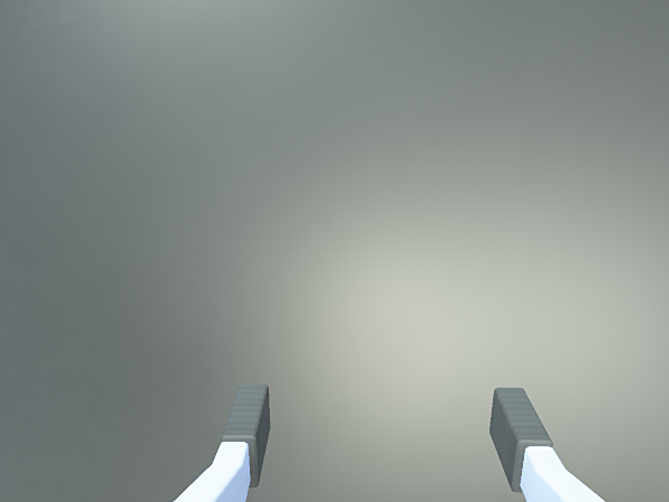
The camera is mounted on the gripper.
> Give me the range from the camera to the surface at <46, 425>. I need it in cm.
20.4 cm.
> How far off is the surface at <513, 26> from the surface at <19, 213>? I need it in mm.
190 mm.
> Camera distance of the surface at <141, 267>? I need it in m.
0.202 m.
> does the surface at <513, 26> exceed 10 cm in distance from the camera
Yep.
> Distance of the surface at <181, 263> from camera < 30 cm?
Yep.
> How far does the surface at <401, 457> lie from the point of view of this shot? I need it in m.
0.204 m.
